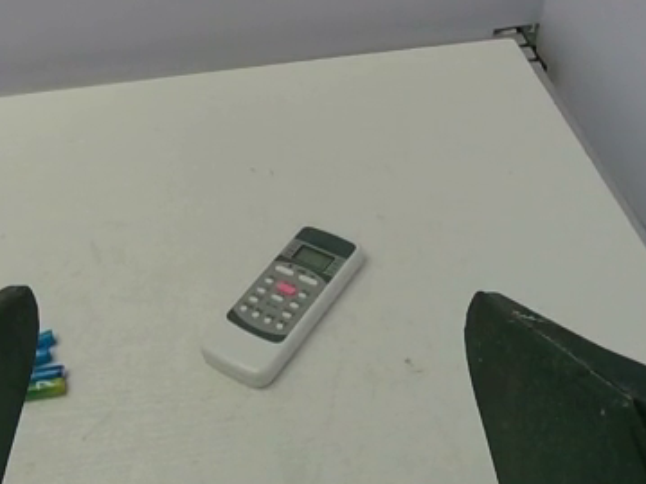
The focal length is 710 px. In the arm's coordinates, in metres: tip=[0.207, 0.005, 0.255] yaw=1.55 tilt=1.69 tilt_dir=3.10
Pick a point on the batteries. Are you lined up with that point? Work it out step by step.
Batteries: pixel (49, 393)
Spot straight below the gripper: below the picture
Offset right in the picture ≈ -0.163 m
Offset up in the picture ≈ 0.158 m
Picture right, in the arm's axes = (cos(yaw), sin(yaw)) = (cos(1.55), sin(1.55)) = (0.021, 1.000)
Picture up, in the arm's axes = (-sin(yaw), cos(yaw)) = (-1.000, 0.021)
Move = offset right × picture right + offset up × picture up = -0.163 × (0.021, 1.000) + 0.158 × (-1.000, 0.021) = (-0.161, -0.160) m
Goal = tip + move = (0.207, 0.005) + (-0.161, -0.160) = (0.046, -0.155) m
Length of the move = √((-0.161)² + (-0.160)²) = 0.227 m
Lined up (within 0.02 m)? 0.227 ≥ 0.02, so no
